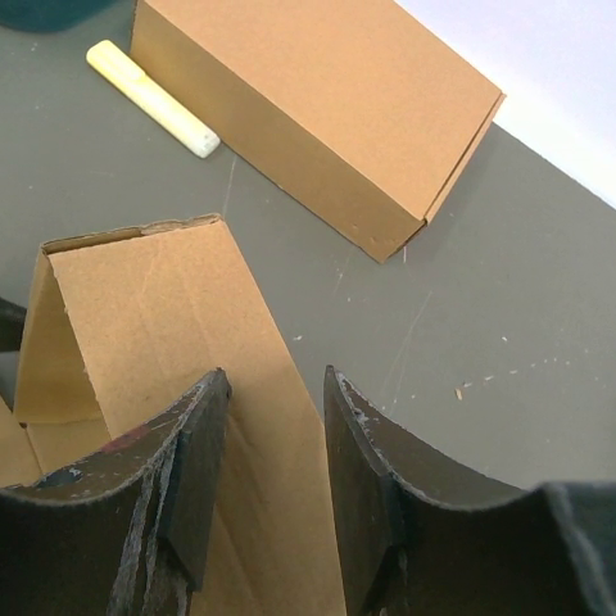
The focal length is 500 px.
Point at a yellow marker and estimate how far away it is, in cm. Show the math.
Pixel: (103, 57)
Edges: (92, 46), (212, 151)
Size in pixels = sqrt((212 - 92)^2 + (151 - 46)^2) = 159 px
Real size: about 11.8 cm
Depth = focal length * real size / size in pixels = 500 * 11.8 / 159 = 37.1 cm
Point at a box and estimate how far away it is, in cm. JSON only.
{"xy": [340, 96], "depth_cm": 37.3}
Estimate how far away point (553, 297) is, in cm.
46.2
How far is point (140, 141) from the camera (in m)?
0.38
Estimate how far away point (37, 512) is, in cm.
4.1
